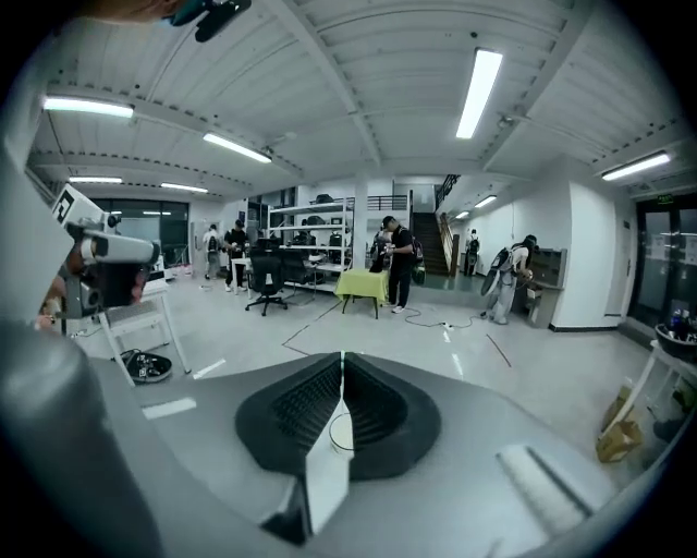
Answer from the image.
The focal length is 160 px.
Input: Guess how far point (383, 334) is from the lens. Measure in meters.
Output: About 2.09 m.
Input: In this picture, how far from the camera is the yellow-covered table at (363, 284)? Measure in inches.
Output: About 96 in.
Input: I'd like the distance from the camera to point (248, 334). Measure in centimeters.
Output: About 190 cm.
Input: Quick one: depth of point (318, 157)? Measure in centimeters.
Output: About 316 cm.
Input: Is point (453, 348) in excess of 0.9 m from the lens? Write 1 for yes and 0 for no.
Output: 1
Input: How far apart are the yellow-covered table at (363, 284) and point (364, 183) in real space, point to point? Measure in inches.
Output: About 96 in.
